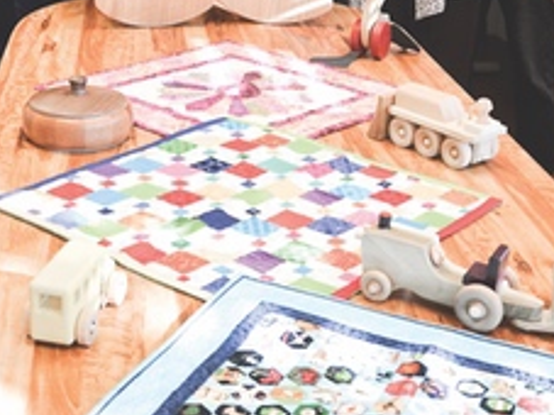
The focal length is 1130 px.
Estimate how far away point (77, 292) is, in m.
1.092
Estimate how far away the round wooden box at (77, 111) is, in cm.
157.3
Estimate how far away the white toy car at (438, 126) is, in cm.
160.7
